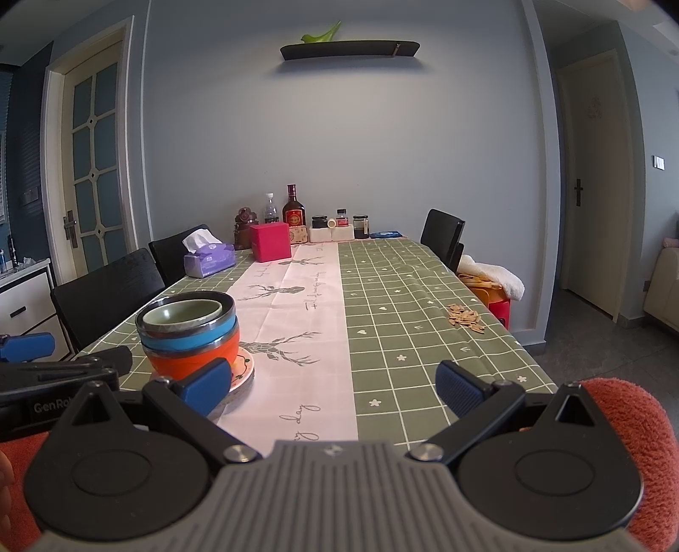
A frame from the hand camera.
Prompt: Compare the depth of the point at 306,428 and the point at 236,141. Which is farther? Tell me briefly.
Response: The point at 236,141 sits farther back.

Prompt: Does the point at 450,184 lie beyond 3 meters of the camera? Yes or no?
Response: No.

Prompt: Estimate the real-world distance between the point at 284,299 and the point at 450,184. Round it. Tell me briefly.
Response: I get 1.1 meters.

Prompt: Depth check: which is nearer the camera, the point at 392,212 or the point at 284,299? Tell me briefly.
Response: Should be the point at 284,299.

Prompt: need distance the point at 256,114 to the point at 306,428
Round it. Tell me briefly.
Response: Roughly 1.4 meters in a straight line.

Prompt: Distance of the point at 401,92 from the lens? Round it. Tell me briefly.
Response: 1.3 meters from the camera.

